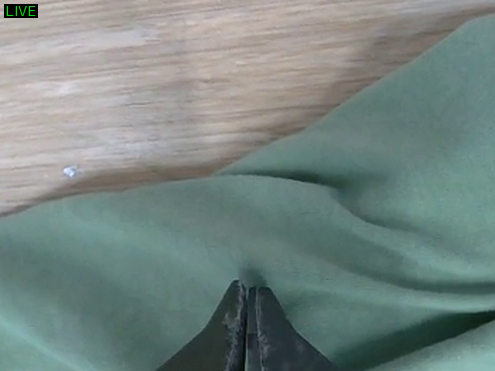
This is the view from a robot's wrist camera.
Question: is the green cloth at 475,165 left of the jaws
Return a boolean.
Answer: false

